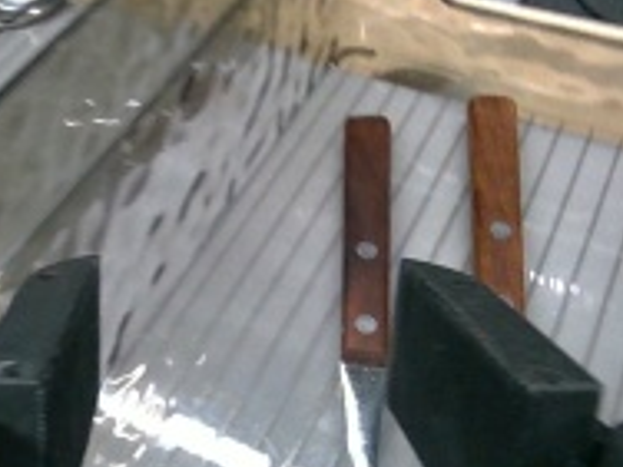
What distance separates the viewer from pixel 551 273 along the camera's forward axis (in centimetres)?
24.2

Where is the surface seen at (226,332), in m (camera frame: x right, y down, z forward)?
(-0.026, 0.031, 0.221)

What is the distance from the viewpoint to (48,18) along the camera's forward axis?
1.044 ft

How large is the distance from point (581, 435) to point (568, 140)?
0.716ft

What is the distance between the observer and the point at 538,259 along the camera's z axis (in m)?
0.24

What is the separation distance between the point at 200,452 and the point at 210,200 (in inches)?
3.22

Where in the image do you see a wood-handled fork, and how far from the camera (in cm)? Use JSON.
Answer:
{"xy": [362, 405], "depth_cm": 21.0}

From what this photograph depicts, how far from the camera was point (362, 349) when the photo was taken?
21.5 centimetres

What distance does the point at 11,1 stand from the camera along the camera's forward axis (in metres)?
0.31

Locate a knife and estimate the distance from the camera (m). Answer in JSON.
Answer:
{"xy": [498, 200], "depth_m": 0.244}

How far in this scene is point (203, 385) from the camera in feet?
0.69

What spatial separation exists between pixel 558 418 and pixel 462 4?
22.5 cm

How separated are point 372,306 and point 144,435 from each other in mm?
78

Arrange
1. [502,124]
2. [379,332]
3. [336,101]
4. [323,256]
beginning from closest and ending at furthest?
1. [379,332]
2. [323,256]
3. [502,124]
4. [336,101]

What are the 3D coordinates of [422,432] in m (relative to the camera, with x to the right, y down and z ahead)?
(0.014, 0.025, 0.094)

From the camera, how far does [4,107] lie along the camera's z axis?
0.18m

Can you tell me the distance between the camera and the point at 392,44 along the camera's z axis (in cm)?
29.1

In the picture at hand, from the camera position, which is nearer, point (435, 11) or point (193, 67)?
point (193, 67)

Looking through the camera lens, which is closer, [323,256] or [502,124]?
[323,256]
